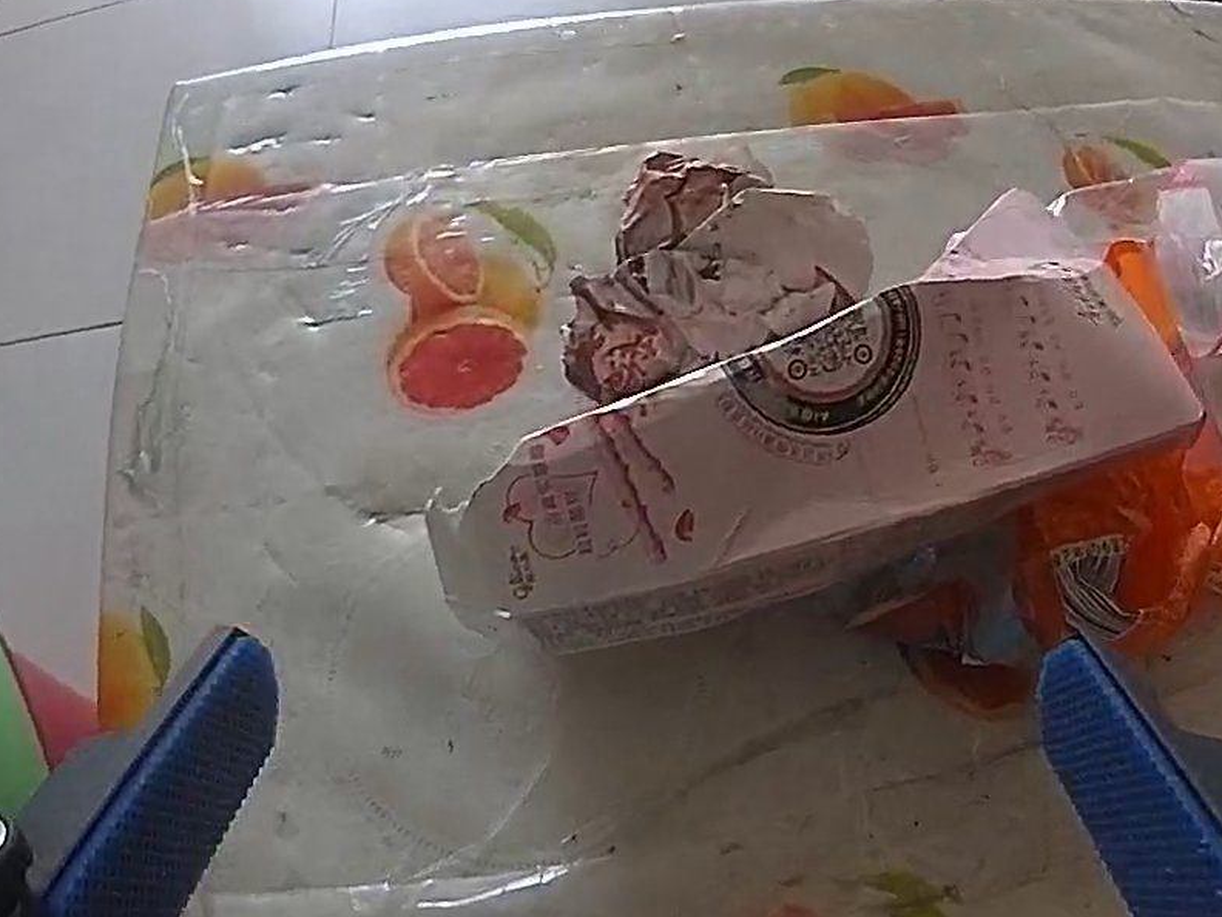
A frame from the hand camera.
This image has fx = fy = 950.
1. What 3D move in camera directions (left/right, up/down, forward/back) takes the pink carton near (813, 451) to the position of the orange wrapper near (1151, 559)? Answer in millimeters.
right by 82 mm, down by 27 mm, forward by 11 mm
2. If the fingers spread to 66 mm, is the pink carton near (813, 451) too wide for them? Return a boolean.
false
